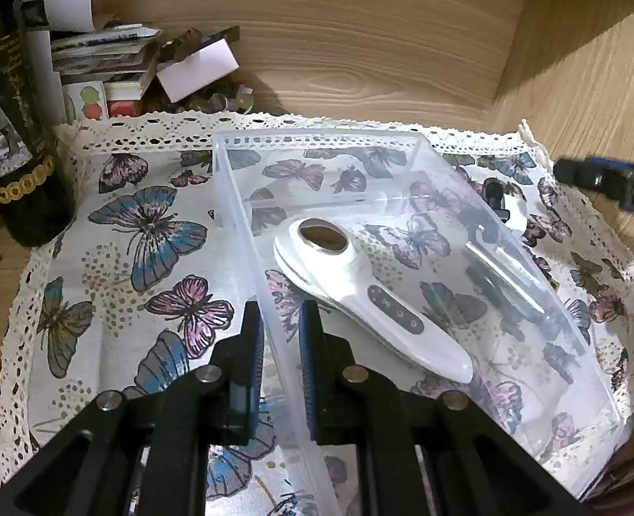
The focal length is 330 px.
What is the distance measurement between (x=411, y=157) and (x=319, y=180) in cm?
7.9

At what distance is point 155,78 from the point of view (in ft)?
0.77

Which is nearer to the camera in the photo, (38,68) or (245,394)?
(245,394)

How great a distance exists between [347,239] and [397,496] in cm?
16.2

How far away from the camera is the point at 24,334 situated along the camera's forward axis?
0.496 feet

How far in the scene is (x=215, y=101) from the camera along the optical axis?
265 millimetres

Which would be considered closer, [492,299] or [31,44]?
[31,44]

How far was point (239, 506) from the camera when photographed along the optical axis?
12.5 centimetres

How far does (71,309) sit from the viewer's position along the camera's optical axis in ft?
0.56

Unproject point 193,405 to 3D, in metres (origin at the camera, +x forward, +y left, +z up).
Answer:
(0.067, 0.028, -0.035)

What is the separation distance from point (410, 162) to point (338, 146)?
0.223 feet

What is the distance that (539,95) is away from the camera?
1.176 feet

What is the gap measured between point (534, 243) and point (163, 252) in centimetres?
36.3

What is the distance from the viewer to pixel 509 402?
182 millimetres

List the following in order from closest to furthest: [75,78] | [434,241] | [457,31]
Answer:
[75,78], [434,241], [457,31]

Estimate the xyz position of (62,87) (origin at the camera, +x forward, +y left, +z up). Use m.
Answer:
(0.165, 0.190, 0.127)

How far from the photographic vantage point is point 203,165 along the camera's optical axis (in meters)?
0.27

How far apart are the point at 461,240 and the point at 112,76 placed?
0.32m

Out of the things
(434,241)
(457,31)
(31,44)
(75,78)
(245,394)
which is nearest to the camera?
(245,394)

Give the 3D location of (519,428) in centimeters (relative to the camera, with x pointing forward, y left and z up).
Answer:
(16.8, -14.0, -11.7)

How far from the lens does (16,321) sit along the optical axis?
155mm

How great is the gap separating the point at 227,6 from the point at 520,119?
0.45m
